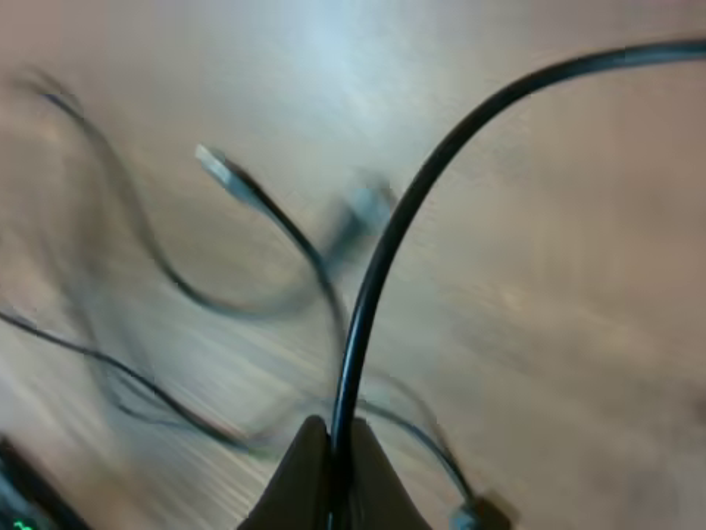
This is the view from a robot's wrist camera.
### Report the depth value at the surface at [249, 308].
About 10.1 inches

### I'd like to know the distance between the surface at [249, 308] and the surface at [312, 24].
About 5.6 inches

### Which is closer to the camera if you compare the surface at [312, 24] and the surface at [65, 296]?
The surface at [312, 24]

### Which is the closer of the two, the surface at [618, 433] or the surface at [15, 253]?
The surface at [618, 433]

